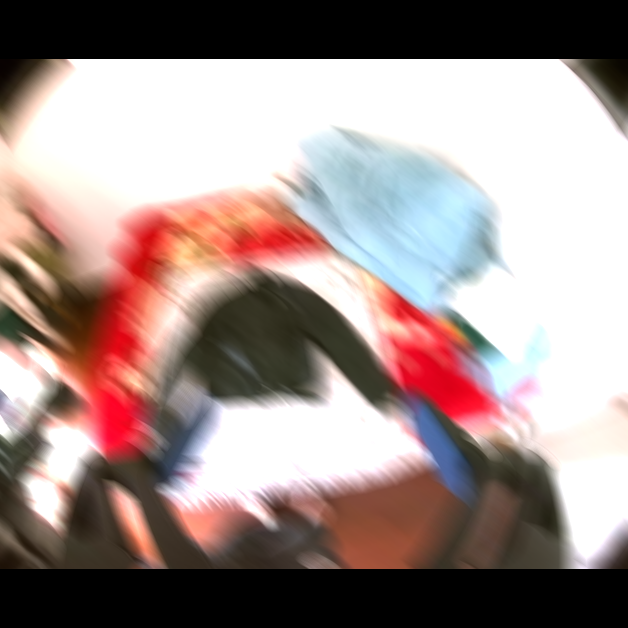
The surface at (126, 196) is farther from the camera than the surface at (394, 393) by 8in.
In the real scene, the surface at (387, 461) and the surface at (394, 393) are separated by 10in, point to point.
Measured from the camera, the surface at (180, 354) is 32in away.
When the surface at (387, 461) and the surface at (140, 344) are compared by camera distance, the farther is the surface at (140, 344).
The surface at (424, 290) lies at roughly 38in from the camera.
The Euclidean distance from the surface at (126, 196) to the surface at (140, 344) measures 40in.
